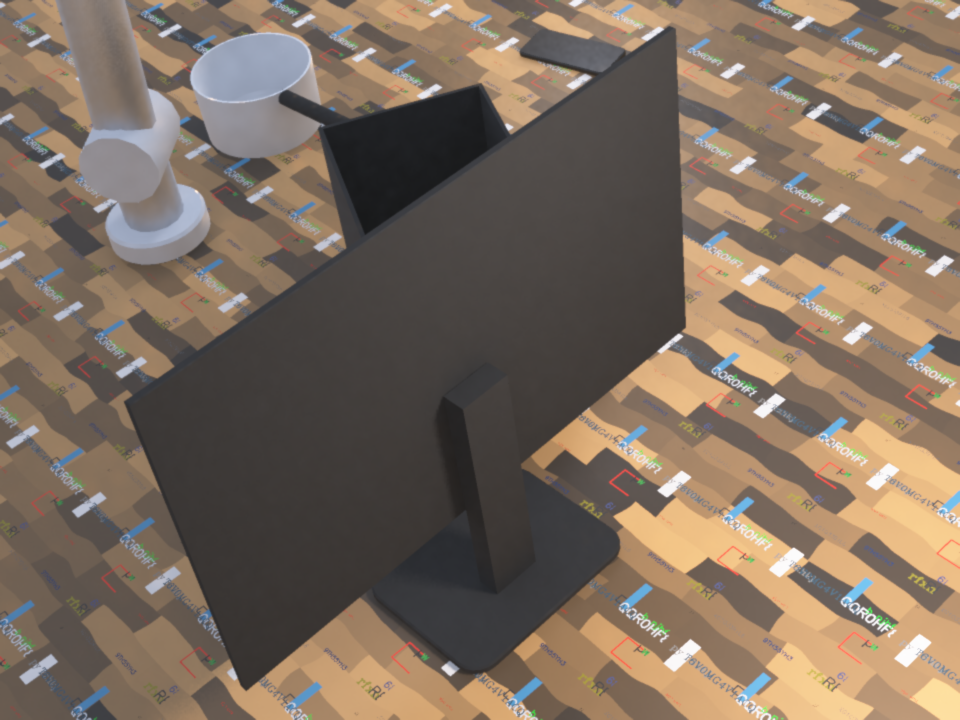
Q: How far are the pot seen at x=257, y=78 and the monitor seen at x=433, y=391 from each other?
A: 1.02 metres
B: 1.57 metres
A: A: 1.02 metres
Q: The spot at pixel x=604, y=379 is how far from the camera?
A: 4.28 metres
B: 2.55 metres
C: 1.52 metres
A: C: 1.52 metres
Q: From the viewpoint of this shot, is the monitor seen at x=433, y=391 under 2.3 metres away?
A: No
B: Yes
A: B: Yes
